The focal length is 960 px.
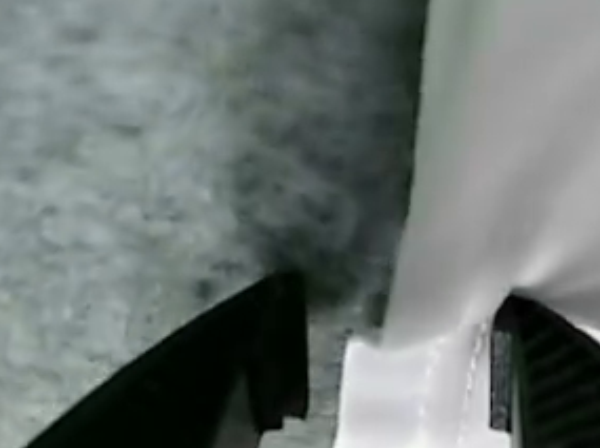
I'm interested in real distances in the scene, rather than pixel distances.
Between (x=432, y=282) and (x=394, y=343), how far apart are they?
0.013 metres

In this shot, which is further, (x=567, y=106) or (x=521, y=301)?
(x=521, y=301)

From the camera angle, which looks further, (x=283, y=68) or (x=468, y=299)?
(x=468, y=299)

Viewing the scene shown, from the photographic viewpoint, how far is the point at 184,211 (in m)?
0.103

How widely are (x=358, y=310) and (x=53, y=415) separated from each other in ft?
0.154

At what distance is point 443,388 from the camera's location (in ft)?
0.436

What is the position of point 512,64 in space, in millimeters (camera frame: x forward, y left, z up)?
(89, -20, 15)

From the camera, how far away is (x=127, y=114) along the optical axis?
91mm

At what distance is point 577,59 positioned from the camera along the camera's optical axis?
0.291 ft

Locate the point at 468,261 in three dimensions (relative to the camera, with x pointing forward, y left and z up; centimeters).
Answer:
(11.1, -2.0, -0.4)

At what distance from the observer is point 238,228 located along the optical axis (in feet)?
0.349

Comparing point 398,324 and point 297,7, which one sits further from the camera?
point 398,324

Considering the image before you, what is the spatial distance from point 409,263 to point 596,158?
0.025 metres

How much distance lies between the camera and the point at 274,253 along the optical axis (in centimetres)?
11.2

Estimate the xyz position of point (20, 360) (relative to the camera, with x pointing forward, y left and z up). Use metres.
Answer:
(0.123, 0.035, -0.017)

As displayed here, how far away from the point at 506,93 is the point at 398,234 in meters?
0.025

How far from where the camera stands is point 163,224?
104mm

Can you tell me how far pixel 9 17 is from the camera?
0.270 feet

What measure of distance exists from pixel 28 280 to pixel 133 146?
25 mm

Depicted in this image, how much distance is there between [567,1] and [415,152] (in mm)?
24

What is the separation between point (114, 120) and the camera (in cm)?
9.2
